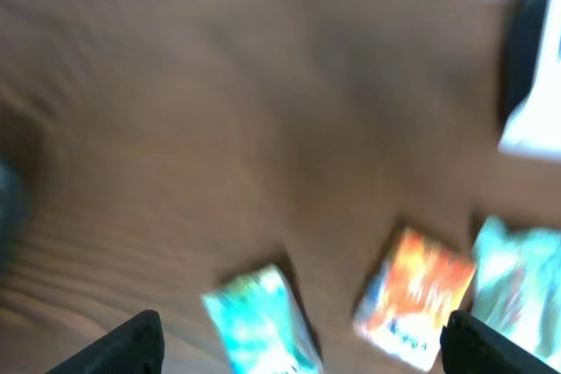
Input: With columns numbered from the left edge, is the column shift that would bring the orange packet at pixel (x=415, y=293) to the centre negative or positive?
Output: negative
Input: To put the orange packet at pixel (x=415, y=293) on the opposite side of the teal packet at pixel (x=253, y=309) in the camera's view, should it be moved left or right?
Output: left
